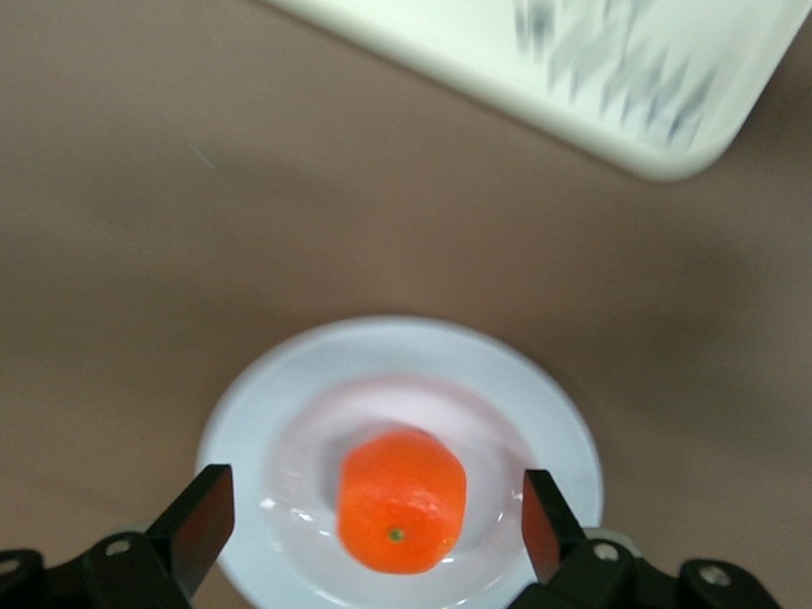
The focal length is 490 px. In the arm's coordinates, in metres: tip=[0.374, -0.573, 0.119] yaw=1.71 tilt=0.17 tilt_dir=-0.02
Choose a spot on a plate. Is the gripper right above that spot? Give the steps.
Plate: pixel (353, 379)
Going straight down, the gripper lands at: (396, 373)
Error right in the image ≈ -0.024 m
Error up in the image ≈ -0.004 m
Image right, in the arm's axes = (cos(yaw), sin(yaw)) = (cos(1.71), sin(1.71)) = (-0.139, 0.990)
Image up, in the arm's axes = (-sin(yaw), cos(yaw)) = (-0.990, -0.139)
Move = error right × image right + error up × image up = -0.024 × (-0.139, 0.990) + (-0.004) × (-0.990, -0.139) = (0.007, -0.023) m
Goal = tip + move = (0.374, -0.573) + (0.007, -0.023) = (0.381, -0.596) m
Length of the move = √(0.007² + (-0.023)²) = 0.024 m
Lined up (within 0.02 m)? 0.024 ≥ 0.02, so no
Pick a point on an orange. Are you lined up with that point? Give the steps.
Orange: pixel (401, 485)
Going straight down, the gripper lands at: (396, 373)
Error right in the image ≈ 0.003 m
Error up in the image ≈ -0.051 m
Image right, in the arm's axes = (cos(yaw), sin(yaw)) = (cos(1.71), sin(1.71)) = (-0.139, 0.990)
Image up, in the arm's axes = (-sin(yaw), cos(yaw)) = (-0.990, -0.139)
Move = error right × image right + error up × image up = 0.003 × (-0.139, 0.990) + (-0.051) × (-0.990, -0.139) = (0.050, 0.010) m
Goal = tip + move = (0.374, -0.573) + (0.050, 0.010) = (0.424, -0.563) m
Length of the move = √(0.050² + 0.010²) = 0.051 m
Lined up (within 0.02 m)? 0.051 ≥ 0.02, so no
